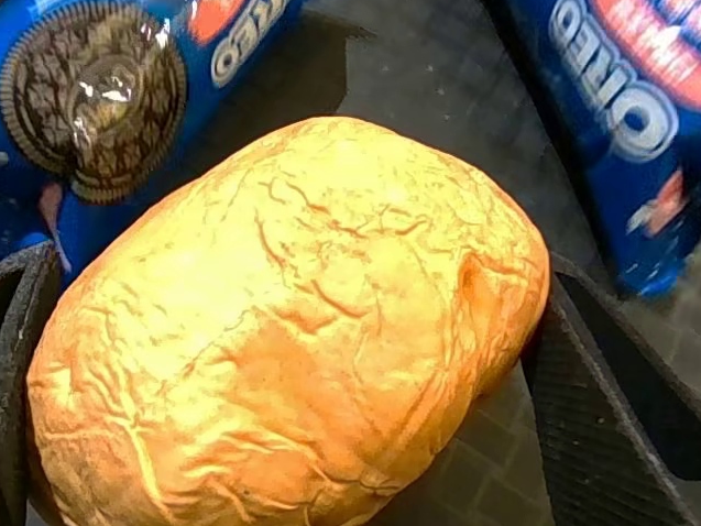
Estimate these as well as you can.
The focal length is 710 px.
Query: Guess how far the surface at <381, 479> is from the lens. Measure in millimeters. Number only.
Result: 101
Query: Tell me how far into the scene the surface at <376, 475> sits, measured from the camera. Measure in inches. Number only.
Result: 4.0
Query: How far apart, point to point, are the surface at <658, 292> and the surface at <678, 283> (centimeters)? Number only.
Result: 0.6
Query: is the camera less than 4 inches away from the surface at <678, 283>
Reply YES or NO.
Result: NO
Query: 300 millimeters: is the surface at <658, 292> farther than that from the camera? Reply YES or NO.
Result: NO
